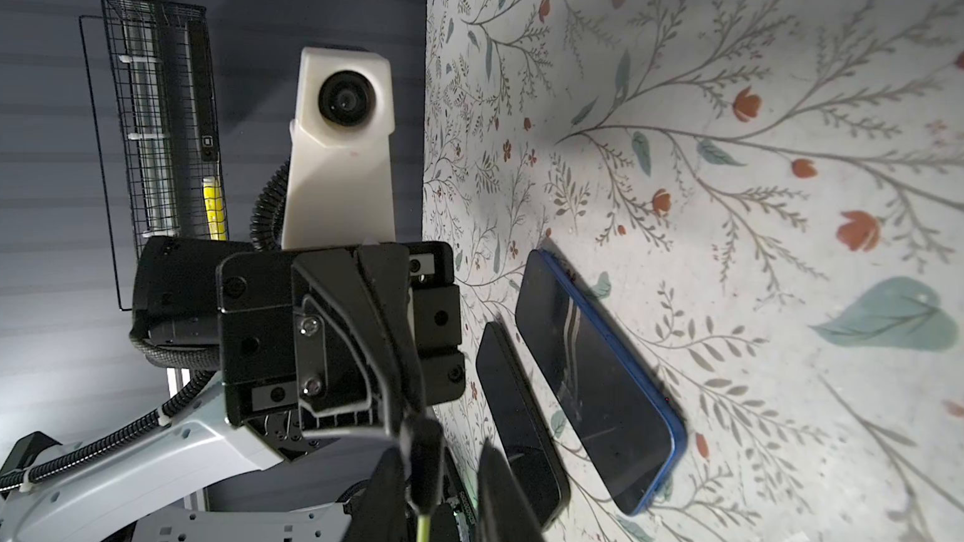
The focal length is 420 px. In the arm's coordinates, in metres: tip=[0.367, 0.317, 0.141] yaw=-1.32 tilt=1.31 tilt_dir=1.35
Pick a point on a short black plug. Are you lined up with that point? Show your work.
Short black plug: pixel (426, 466)
Where the gripper would land if lowered straight down: (448, 474)
Offset right in the image ~ 0.004 m
Offset up in the image ~ 0.004 m
Image right, in the arm's axes = (cos(yaw), sin(yaw)) = (cos(-1.32), sin(-1.32)) = (0.248, -0.969)
Image up, in the arm's axes = (-sin(yaw), cos(yaw)) = (0.969, 0.248)
Move = offset right * image right + offset up * image up = 0.004 * (0.248, -0.969) + 0.004 * (0.969, 0.248) = (0.005, -0.003) m
New position = tip + move = (0.367, 0.317) + (0.005, -0.003) = (0.372, 0.314) m
Distance to move = sqrt(0.005**2 + (-0.003)**2) = 0.006 m
Lined up (within 0.02 m)? 0.006 < 0.02, so yes
